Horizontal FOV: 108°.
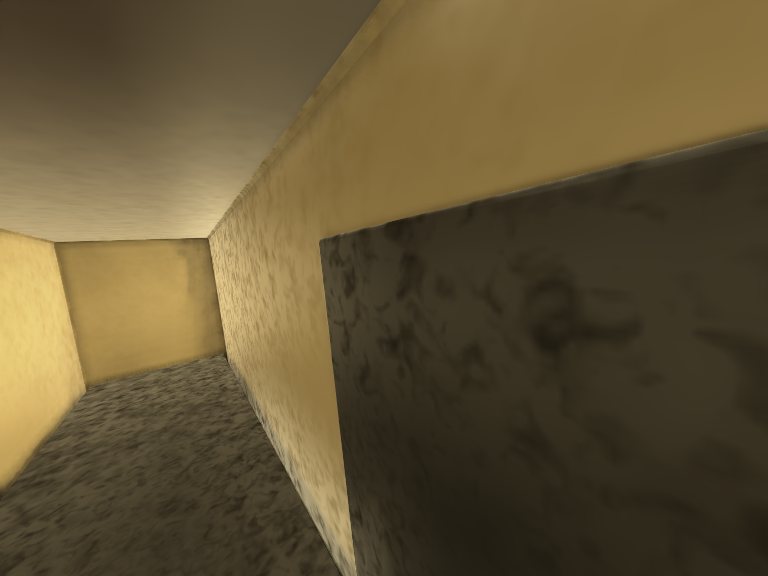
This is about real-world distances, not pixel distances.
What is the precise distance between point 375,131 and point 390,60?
0.059 metres

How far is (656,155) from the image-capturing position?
4.98 inches

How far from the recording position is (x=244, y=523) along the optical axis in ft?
2.042

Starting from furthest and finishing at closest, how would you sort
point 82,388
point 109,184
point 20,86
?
point 82,388
point 109,184
point 20,86

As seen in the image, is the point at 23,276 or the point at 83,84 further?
the point at 23,276

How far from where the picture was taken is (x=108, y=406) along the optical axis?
1255 millimetres

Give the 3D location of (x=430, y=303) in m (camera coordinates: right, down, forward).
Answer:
(0.042, 0.014, 0.249)

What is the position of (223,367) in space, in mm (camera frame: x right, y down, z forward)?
(-936, 464, 1625)

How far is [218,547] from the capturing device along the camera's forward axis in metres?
0.574

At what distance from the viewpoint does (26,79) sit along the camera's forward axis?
291 mm

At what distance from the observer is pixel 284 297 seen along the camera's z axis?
0.628 m

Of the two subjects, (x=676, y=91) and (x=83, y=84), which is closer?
(x=676, y=91)

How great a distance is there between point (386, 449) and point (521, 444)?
20.0 centimetres

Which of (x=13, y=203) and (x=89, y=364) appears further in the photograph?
(x=89, y=364)

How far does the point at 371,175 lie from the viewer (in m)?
0.302

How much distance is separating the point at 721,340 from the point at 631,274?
40 millimetres

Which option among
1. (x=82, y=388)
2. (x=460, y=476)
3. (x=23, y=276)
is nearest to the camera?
(x=460, y=476)

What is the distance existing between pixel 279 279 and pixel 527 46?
0.589 meters

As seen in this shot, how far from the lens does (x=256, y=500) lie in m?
0.681

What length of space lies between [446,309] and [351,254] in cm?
16.0

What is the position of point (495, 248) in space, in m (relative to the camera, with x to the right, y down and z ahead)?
(0.076, -0.027, 0.191)

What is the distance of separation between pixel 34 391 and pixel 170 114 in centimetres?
136.5

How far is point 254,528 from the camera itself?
0.608 metres
